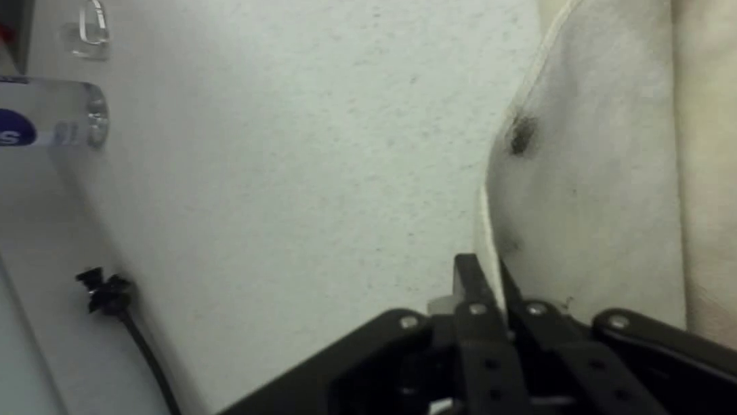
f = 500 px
- Of pixel (686, 325) and the bottle @ (29, 113), which lies nearer to the camera? Use a full sentence.
- In this photo, of pixel (686, 325) and the bottle @ (29, 113), the one closer to the camera is pixel (686, 325).
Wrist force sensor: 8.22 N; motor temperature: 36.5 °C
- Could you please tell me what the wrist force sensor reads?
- The wrist force sensor reads 8.22 N.
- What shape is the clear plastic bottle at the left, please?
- Roughly cylindrical
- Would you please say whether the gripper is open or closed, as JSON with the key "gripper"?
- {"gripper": "closed"}
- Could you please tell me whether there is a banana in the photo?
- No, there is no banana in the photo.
